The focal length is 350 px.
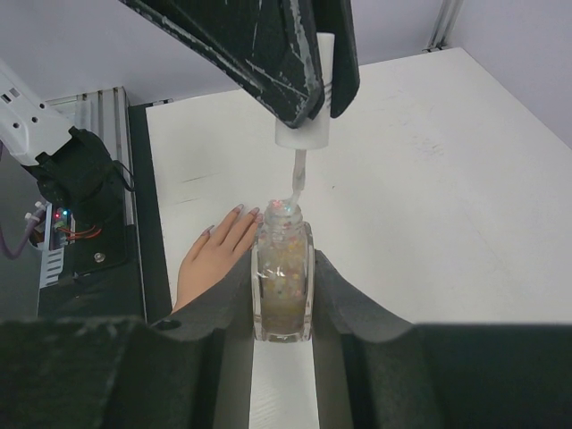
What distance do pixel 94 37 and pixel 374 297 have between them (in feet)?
2.095

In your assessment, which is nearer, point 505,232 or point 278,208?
point 278,208

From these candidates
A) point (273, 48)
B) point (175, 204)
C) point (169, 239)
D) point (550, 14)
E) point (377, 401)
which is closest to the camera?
point (377, 401)

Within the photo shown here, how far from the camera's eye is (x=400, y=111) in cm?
65.6

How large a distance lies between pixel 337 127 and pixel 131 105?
0.438 metres

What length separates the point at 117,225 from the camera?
497 millimetres

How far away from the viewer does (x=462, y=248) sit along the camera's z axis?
0.493 meters

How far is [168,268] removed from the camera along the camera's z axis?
47.3 centimetres

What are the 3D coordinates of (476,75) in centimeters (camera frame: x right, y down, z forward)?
(39.6, -29.9, 72.0)

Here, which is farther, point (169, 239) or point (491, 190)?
point (491, 190)

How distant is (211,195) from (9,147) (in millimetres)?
254

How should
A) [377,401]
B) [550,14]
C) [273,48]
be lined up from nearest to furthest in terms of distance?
[377,401] → [273,48] → [550,14]

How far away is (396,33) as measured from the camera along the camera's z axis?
0.791 metres

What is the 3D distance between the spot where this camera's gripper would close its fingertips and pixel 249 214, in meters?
0.363

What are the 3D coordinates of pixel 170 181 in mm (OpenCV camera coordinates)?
(-187, -59, 558)

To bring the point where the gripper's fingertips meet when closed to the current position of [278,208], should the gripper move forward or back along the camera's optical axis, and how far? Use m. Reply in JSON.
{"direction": "back", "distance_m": 0.035}

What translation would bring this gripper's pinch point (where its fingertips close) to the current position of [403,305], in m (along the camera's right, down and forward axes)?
(0.152, 0.094, 0.299)

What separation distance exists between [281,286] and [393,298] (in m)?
0.377

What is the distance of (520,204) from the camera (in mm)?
535

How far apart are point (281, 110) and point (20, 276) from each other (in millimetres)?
527

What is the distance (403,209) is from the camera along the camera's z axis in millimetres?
530

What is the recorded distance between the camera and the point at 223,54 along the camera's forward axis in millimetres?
93

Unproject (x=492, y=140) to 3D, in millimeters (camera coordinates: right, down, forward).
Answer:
(364, -138, 612)

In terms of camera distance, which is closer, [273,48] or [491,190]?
[273,48]

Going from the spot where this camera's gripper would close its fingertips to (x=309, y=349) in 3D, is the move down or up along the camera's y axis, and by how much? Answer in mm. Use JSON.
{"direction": "down", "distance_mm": 139}

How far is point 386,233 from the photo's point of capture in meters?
0.506

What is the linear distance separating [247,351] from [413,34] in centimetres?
89.7
